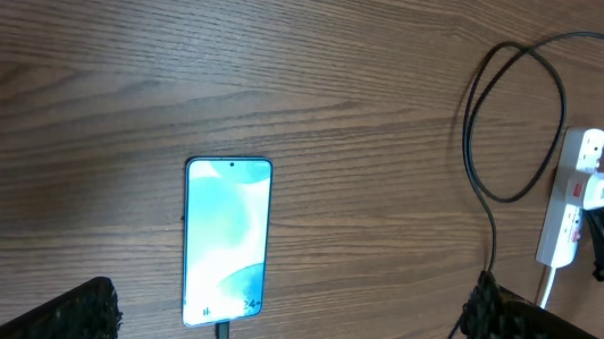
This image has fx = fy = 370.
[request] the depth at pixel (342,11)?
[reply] 0.336 m
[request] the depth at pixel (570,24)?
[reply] 0.471 m
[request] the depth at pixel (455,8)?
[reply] 0.389 m
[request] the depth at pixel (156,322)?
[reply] 0.330 m
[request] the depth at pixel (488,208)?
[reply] 0.487 m
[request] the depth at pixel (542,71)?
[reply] 0.470 m
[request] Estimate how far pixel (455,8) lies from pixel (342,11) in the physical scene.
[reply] 0.139 m
